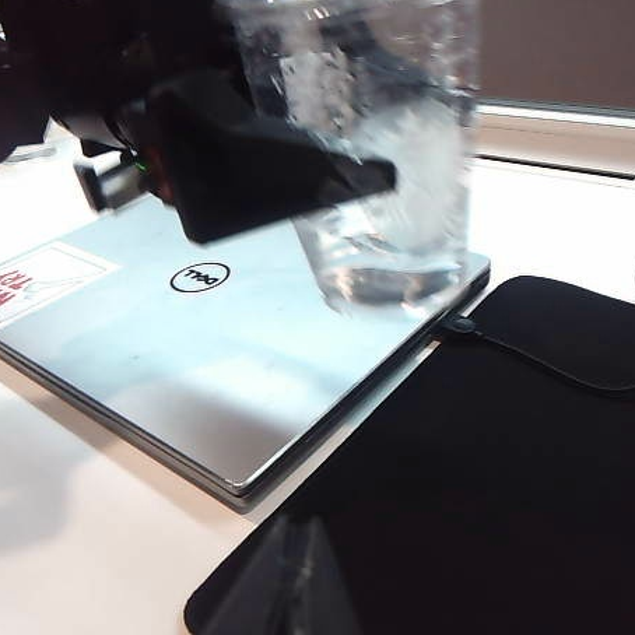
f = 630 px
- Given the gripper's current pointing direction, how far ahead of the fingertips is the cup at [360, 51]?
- approx. 150 mm
